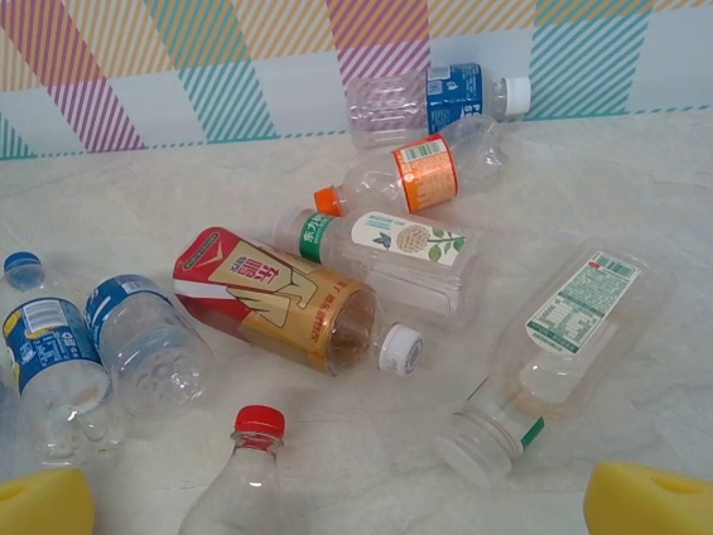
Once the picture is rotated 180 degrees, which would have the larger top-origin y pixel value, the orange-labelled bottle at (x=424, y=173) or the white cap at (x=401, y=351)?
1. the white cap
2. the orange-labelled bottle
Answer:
2
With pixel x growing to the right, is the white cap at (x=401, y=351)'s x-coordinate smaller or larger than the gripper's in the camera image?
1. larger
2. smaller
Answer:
1
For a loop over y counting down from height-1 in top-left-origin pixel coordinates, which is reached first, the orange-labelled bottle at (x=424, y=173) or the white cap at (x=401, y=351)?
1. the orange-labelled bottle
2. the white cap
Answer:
2
